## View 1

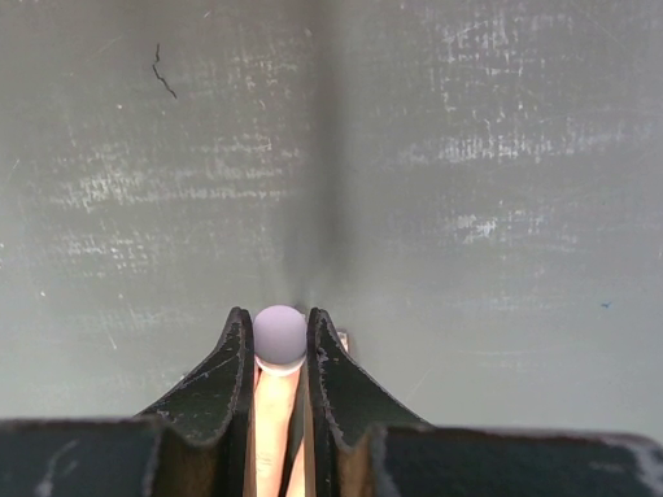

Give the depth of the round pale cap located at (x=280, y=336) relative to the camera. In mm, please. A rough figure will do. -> 118
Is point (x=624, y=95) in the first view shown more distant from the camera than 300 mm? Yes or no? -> no
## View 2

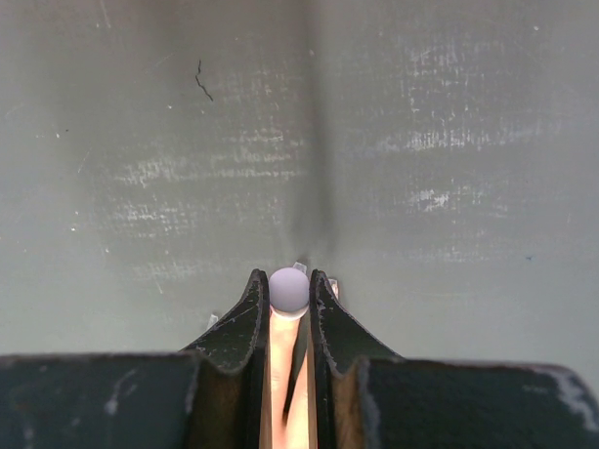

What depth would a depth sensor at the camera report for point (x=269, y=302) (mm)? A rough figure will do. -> 108
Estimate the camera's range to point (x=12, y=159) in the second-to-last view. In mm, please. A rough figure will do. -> 171
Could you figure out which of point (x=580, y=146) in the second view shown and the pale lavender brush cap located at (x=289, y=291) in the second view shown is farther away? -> point (x=580, y=146) in the second view shown
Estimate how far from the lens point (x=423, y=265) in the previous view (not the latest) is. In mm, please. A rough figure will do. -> 177
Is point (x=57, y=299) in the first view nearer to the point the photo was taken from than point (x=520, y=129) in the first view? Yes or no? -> no
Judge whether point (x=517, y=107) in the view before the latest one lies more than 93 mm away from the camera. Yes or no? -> yes
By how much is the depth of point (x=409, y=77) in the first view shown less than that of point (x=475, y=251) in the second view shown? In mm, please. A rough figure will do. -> 24
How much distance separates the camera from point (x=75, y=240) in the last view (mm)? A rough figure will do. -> 200
